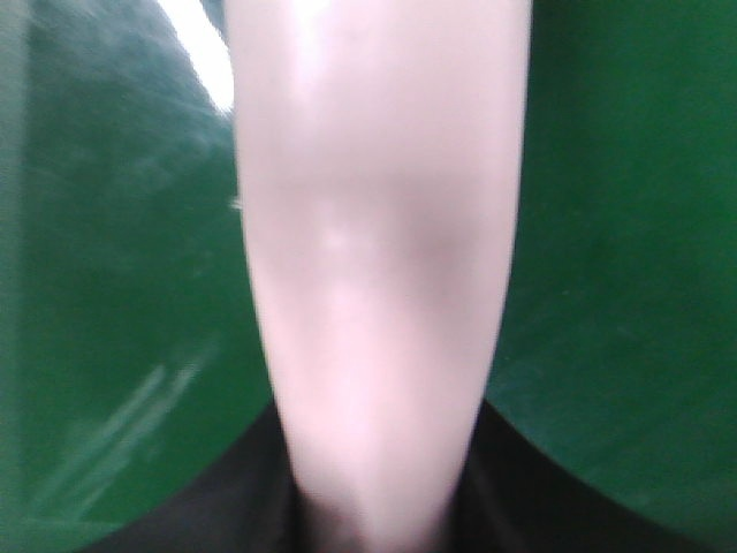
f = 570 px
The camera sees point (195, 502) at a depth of 6.8 cm.
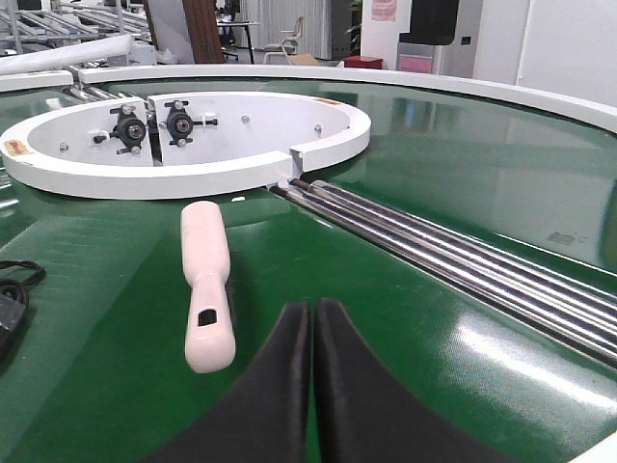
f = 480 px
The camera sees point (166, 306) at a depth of 41.8 cm.
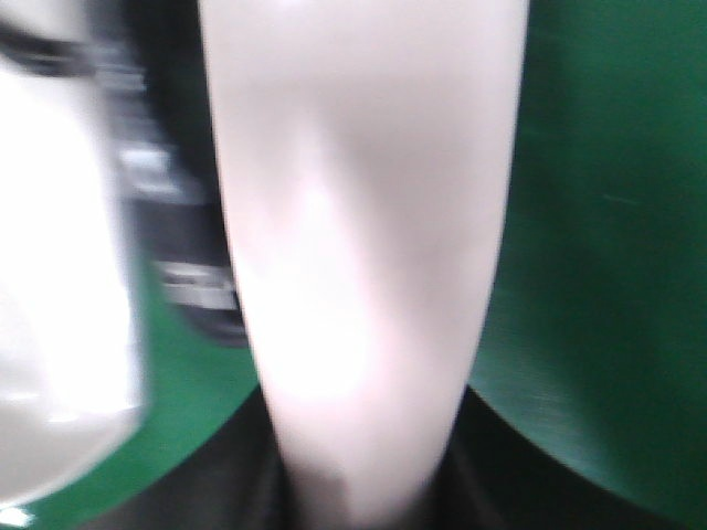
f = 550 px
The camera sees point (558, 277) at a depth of 15.0 cm.
